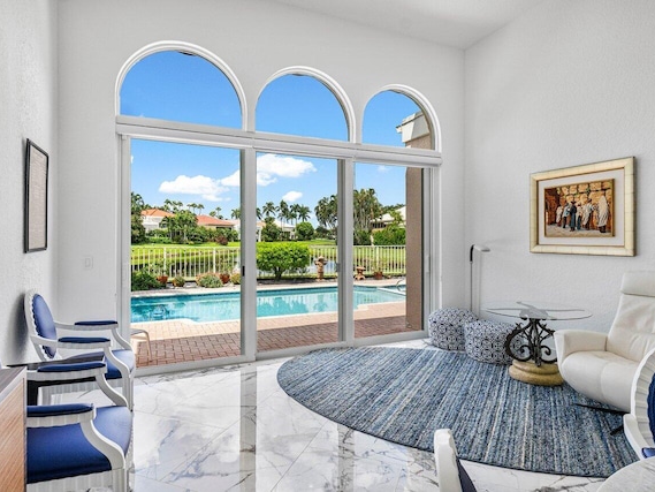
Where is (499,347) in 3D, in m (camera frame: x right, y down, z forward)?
(1.74, 1.03, 4.34)

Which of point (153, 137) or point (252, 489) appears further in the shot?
point (153, 137)

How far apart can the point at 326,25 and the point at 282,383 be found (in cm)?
380

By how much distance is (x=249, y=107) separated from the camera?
14.4ft

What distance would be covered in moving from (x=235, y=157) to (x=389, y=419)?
2926 millimetres

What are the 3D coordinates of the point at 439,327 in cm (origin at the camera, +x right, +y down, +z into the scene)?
(131, 96, 502)

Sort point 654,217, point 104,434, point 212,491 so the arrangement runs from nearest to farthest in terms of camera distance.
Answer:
point 104,434 → point 212,491 → point 654,217

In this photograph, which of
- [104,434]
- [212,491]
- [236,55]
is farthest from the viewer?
[236,55]

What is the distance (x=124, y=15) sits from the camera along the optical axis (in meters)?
3.86

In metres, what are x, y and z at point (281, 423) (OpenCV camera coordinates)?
(-0.32, 1.22, 2.95)

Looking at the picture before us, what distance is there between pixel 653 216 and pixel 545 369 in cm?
157

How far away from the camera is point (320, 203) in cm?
490

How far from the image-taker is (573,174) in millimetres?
4209

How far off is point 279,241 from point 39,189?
2.27 meters

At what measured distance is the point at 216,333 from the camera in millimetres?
4469

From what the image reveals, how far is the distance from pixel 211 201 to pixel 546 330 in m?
3.42

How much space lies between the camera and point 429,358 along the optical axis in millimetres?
4535

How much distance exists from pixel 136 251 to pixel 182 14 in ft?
7.51

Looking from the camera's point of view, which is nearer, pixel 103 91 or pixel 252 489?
pixel 252 489

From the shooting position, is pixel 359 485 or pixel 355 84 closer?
pixel 359 485

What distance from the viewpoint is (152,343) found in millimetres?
4230

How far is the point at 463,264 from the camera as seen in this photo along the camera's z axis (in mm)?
5595

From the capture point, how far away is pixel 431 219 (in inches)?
219
